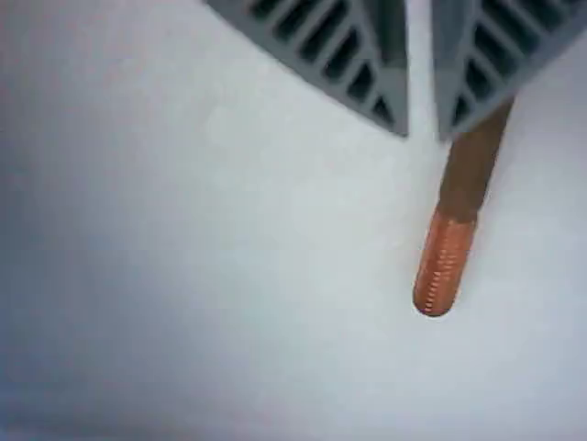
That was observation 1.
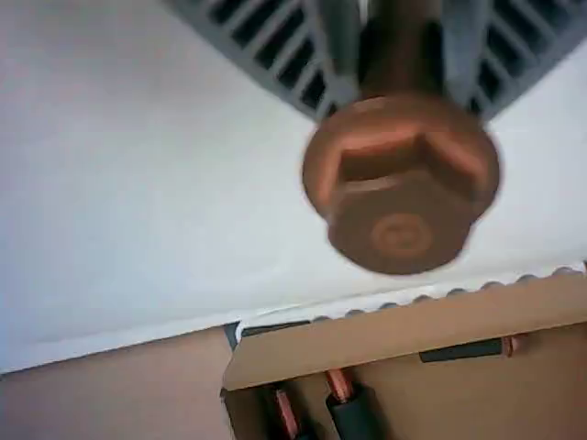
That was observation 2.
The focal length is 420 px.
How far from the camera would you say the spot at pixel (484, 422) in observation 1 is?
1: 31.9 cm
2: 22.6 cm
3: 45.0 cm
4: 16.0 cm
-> 4
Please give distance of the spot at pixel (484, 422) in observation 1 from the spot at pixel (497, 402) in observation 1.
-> 1.0 cm
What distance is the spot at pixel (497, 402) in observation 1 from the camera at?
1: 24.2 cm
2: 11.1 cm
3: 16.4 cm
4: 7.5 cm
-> 3
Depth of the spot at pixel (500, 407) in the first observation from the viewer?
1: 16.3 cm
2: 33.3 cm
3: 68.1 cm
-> 1
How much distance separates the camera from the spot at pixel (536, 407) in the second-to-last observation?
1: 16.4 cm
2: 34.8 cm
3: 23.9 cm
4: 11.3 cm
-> 1
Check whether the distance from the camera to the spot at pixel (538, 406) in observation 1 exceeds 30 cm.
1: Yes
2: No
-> 2
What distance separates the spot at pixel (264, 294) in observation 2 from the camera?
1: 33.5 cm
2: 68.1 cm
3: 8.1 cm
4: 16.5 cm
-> 1
